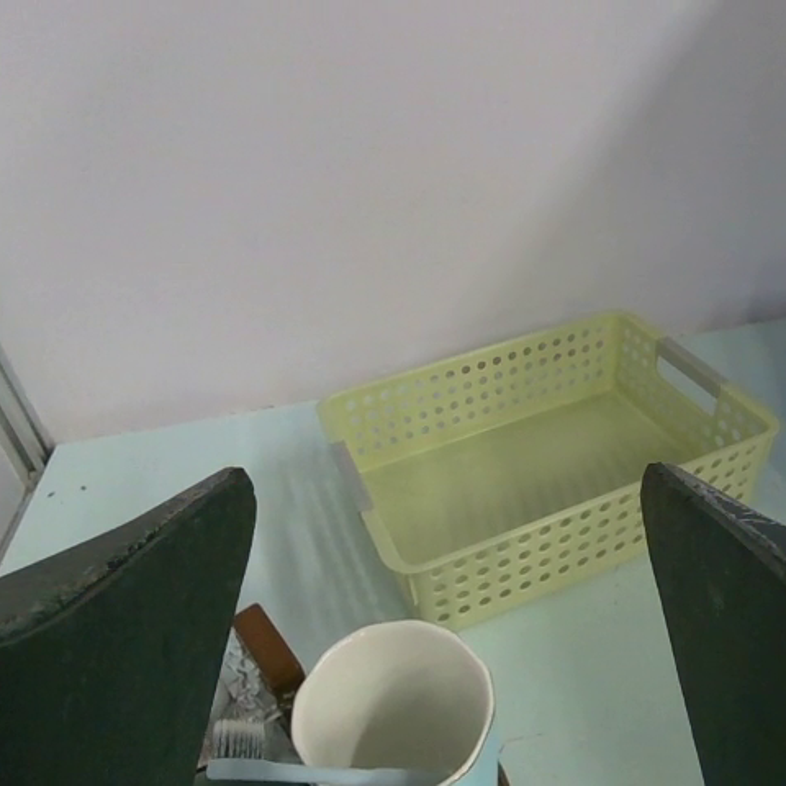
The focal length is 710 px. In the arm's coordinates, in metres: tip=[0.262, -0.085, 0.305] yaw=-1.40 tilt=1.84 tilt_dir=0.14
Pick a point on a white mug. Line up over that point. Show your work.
White mug: at (397, 695)
Where the gripper would land: below the image
Offset right in the image ≈ -0.045 m
Offset up in the image ≈ 0.078 m
Image right, in the arm's axes = (cos(yaw), sin(yaw)) = (cos(-1.40), sin(-1.40)) = (0.170, -0.985)
Image up, in the arm's axes = (-sin(yaw), cos(yaw)) = (0.985, 0.170)
Move = offset right × image right + offset up × image up = -0.045 × (0.170, -0.985) + 0.078 × (0.985, 0.170) = (0.069, 0.058) m
New position = tip + move = (0.262, -0.085) + (0.069, 0.058) = (0.331, -0.027) m
Length of the move = √(0.069² + 0.058²) = 0.090 m
Lined up before moving (within 0.02 m)? 0.090 ≥ 0.02, so no
